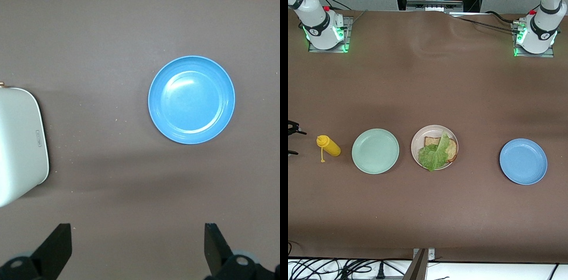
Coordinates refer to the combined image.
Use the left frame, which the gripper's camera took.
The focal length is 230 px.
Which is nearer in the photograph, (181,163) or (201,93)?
(201,93)

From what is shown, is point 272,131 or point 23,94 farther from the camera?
point 272,131

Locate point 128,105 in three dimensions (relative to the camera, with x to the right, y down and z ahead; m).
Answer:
(-0.028, -0.082, 0.537)

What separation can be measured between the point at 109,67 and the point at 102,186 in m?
0.289

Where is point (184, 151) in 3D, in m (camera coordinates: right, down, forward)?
(0.110, 0.029, 0.550)

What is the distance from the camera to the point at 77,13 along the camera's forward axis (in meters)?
0.509

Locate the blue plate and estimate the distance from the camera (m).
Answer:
(191,98), 0.521 m

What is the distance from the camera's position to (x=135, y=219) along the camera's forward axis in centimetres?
58.2

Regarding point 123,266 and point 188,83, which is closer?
point 188,83

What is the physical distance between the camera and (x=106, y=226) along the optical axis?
0.588 metres

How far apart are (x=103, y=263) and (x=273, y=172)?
1.655 ft

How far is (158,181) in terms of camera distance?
0.563 meters

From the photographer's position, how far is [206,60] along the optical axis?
1.618ft

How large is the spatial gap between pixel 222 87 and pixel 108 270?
0.557 metres

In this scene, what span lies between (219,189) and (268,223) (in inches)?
6.54

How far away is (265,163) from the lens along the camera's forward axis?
54.6 centimetres

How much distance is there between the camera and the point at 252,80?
51.7 centimetres

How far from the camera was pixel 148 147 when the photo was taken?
0.551 meters
